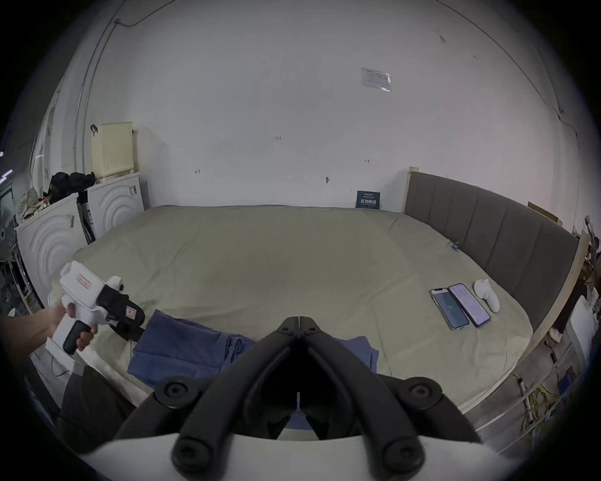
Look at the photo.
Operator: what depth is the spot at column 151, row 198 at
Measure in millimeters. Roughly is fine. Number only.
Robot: 1232
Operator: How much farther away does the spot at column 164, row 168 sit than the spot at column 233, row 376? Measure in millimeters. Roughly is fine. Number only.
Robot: 1072
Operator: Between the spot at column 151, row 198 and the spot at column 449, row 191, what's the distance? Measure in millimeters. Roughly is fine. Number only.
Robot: 2172
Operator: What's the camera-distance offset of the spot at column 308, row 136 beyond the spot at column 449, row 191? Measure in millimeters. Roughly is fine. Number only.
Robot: 391
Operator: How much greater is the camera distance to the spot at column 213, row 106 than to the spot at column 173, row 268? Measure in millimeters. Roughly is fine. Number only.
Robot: 467
